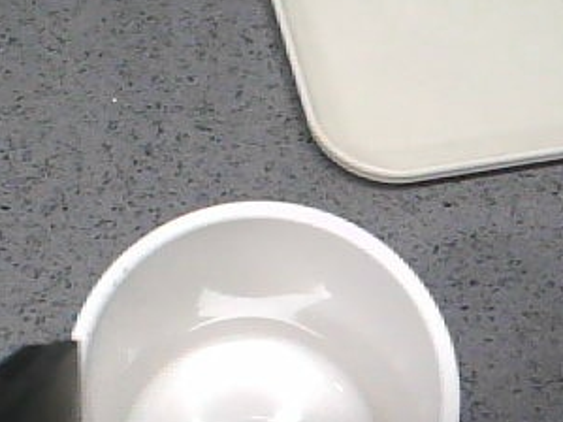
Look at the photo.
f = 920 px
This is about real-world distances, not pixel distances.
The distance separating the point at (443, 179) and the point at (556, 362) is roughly 8.1 centimeters.
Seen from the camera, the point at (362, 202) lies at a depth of 35.0 centimeters.
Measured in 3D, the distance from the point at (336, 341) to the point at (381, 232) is 7.3 centimeters.
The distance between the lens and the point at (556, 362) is 32.3 centimeters.
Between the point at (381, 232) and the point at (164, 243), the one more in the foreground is the point at (164, 243).
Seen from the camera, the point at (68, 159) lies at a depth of 35.0 centimeters.
